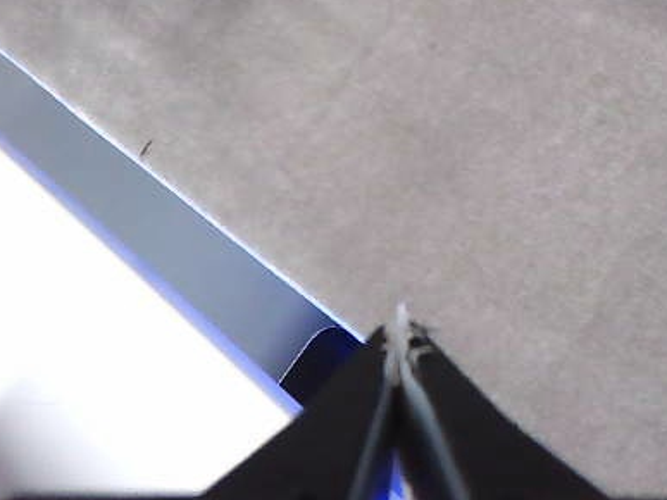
Work out how far the spot at pixel (x=147, y=392) is from the camera's viewpoint. Give it in inches. -> That's 14.7 in.
Work out how far the spot at pixel (x=504, y=66) is from the camera's viewpoint. Give it in inches. -> That's 12.5 in.
Work out how far the spot at pixel (x=388, y=68) is from the camera's viewpoint. Give it in inches. -> That's 13.4 in.
Work out how far the spot at pixel (x=102, y=431) is from the camera's viewpoint. Give it in inches. -> That's 14.9 in.
Work out how far the spot at pixel (x=388, y=69) is from the camera's viewpoint. Give it in inches. -> That's 13.4 in.
Work out how far the spot at pixel (x=209, y=354) is from the camera's viewpoint. Give it in inches. -> That's 14.4 in.
Give an estimate of the distance between the spot at pixel (x=209, y=354) and the spot at pixel (x=388, y=69). Give it in inches. -> I get 6.0 in.
